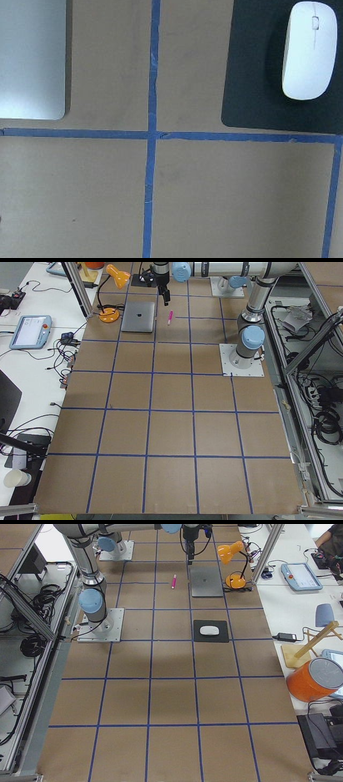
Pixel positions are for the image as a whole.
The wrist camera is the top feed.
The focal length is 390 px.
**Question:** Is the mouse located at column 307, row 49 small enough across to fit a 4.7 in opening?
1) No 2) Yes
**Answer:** 2

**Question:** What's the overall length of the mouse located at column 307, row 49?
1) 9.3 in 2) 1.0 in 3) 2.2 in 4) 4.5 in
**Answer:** 4

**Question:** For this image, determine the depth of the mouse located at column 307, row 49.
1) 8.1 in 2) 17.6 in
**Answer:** 2

